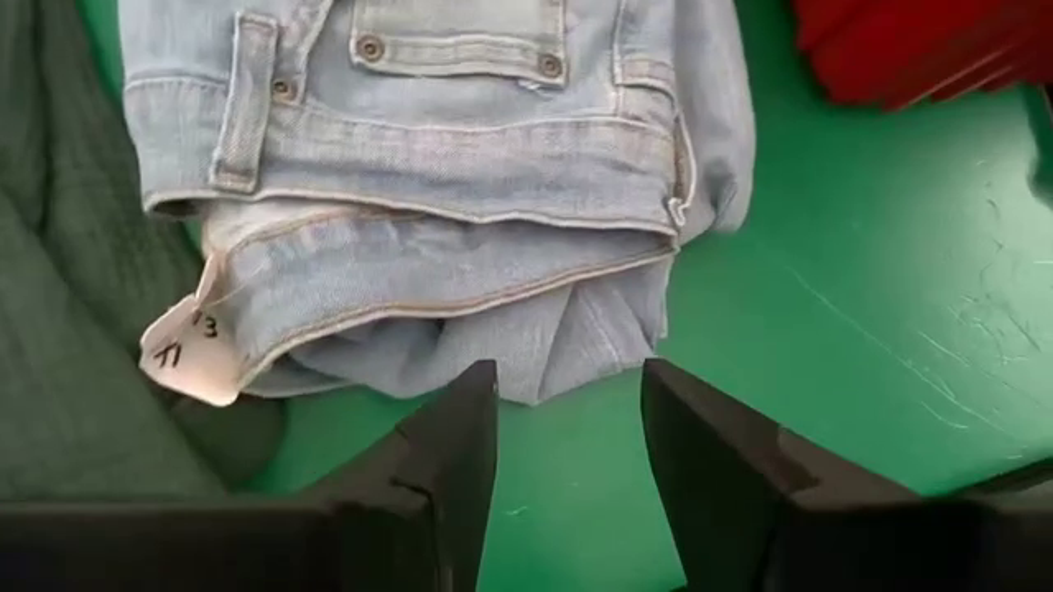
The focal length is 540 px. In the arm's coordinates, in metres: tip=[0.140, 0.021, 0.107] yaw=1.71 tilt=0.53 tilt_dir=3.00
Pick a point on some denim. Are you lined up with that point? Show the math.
Denim: at (479, 247)
Spot straight below the gripper: (503, 382)
Offset right in the picture ≈ -0.015 m
Offset up in the picture ≈ 0.046 m
Picture right, in the arm's axes = (cos(yaw), sin(yaw)) = (cos(1.71), sin(1.71)) = (-0.139, 0.990)
Picture up, in the arm's axes = (-sin(yaw), cos(yaw)) = (-0.990, -0.139)
Move = offset right × picture right + offset up × picture up = -0.015 × (-0.139, 0.990) + 0.046 × (-0.990, -0.139) = (-0.043, -0.021) m
New position = tip + move = (0.140, 0.021) + (-0.043, -0.021) = (0.097, 0.000) m
Length of the move = √((-0.043)² + (-0.021)²) = 0.048 m
Lined up (within 0.02 m)? 0.048 ≥ 0.02, so no
